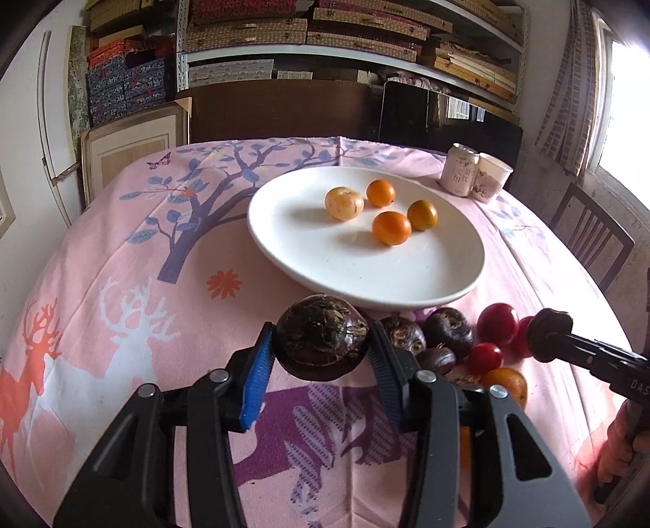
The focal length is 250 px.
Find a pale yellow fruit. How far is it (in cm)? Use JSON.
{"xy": [344, 202], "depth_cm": 26.0}
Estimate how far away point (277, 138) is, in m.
0.525
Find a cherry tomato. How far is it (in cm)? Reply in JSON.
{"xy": [483, 358], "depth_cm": 15.2}
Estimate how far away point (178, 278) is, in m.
0.207
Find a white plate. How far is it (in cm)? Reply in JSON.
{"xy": [406, 284], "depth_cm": 21.7}
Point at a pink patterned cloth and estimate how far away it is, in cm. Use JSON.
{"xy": [121, 325], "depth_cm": 15.8}
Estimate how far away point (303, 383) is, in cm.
15.4
